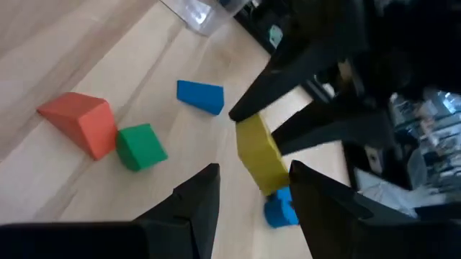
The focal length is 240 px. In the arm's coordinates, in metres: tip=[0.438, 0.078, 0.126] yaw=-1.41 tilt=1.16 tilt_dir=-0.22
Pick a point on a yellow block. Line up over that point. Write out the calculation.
Yellow block: at (260, 155)
Where the gripper would land: (255, 170)
Offset right in the image ≈ -0.005 m (as if seen from straight overhead; perspective puts the point's pixel right of the landing spot)
Offset up in the image ≈ 0.003 m
Image right, in the arm's axes = (cos(yaw), sin(yaw)) = (cos(-1.41), sin(-1.41)) = (0.160, -0.987)
Image up, in the arm's axes = (-sin(yaw), cos(yaw)) = (0.987, 0.160)
Move = offset right × image right + offset up × image up = -0.005 × (0.160, -0.987) + 0.003 × (0.987, 0.160) = (0.002, 0.005) m
New position = tip + move = (0.438, 0.078) + (0.002, 0.005) = (0.440, 0.083) m
Distance to move = √(0.002² + 0.005²) = 0.005 m
Already lined up (within 0.02 m)? 0.005 < 0.02, so yes
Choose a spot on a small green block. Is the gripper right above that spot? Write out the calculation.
Small green block: at (140, 150)
Where the gripper would land: (255, 170)
Offset right in the image ≈ -0.022 m
Offset up in the image ≈ 0.056 m
Image right, in the arm's axes = (cos(yaw), sin(yaw)) = (cos(-1.41), sin(-1.41)) = (0.160, -0.987)
Image up, in the arm's axes = (-sin(yaw), cos(yaw)) = (0.987, 0.160)
Move = offset right × image right + offset up × image up = -0.022 × (0.160, -0.987) + 0.056 × (0.987, 0.160) = (0.052, 0.031) m
New position = tip + move = (0.438, 0.078) + (0.052, 0.031) = (0.490, 0.109) m
Distance to move = √(0.052² + 0.031²) = 0.061 m
Lined up (within 0.02 m)? 0.061 ≥ 0.02, so no
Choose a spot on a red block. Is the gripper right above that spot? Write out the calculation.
Red block: at (77, 112)
Where the gripper would land: (255, 170)
Offset right in the image ≈ -0.075 m
Offset up in the image ≈ 0.066 m
Image right, in the arm's axes = (cos(yaw), sin(yaw)) = (cos(-1.41), sin(-1.41)) = (0.160, -0.987)
Image up, in the arm's axes = (-sin(yaw), cos(yaw)) = (0.987, 0.160)
Move = offset right × image right + offset up × image up = -0.075 × (0.160, -0.987) + 0.066 × (0.987, 0.160) = (0.053, 0.085) m
New position = tip + move = (0.438, 0.078) + (0.053, 0.085) = (0.491, 0.163) m
Distance to move = √(0.053² + 0.085²) = 0.100 m
Lined up (within 0.02 m)? 0.100 ≥ 0.02, so no
